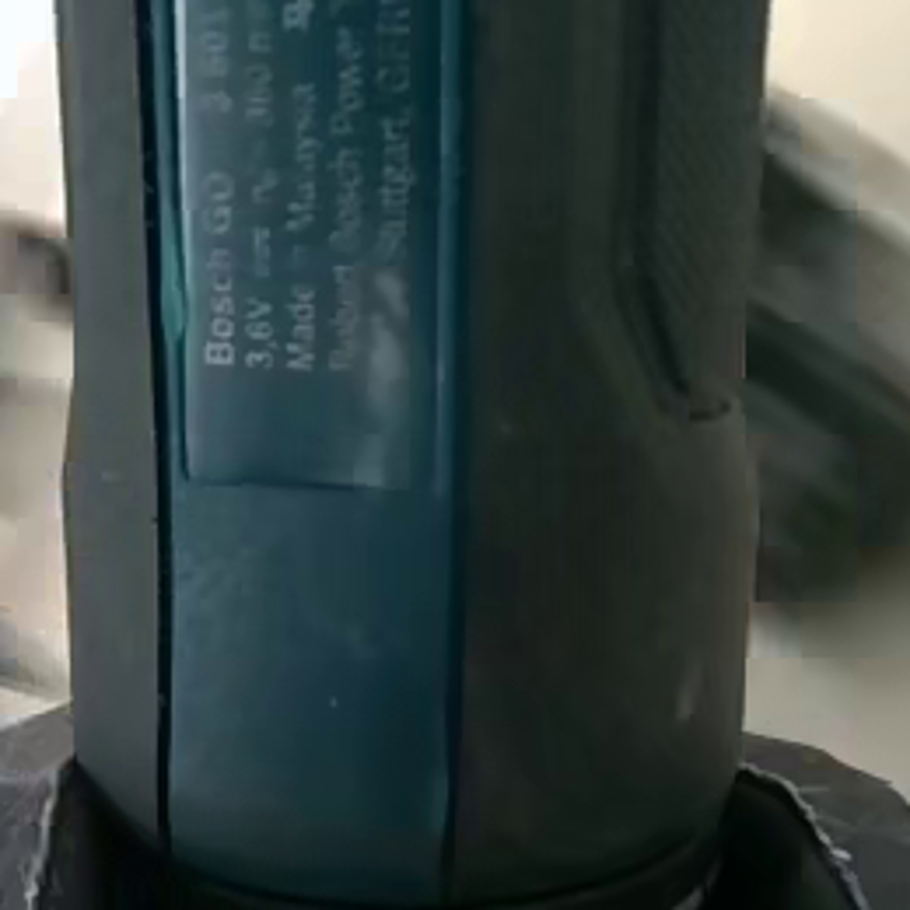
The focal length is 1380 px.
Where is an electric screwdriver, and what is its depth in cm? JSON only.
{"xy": [411, 22], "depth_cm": 5.7}
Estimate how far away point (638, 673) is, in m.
0.07
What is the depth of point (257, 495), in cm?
6.3
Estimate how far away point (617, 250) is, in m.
0.06
